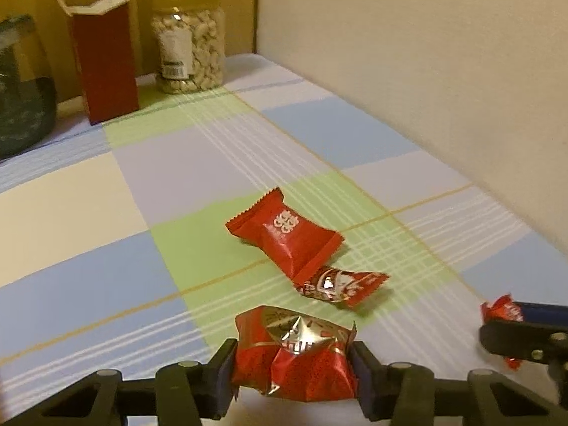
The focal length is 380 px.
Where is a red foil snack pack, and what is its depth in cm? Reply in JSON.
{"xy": [299, 245], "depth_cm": 24.1}
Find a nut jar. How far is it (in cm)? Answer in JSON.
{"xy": [187, 21], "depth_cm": 37.9}
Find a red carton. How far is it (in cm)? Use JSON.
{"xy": [99, 25], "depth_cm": 30.8}
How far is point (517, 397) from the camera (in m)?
0.08
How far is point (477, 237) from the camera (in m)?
0.28
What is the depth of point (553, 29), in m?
0.20
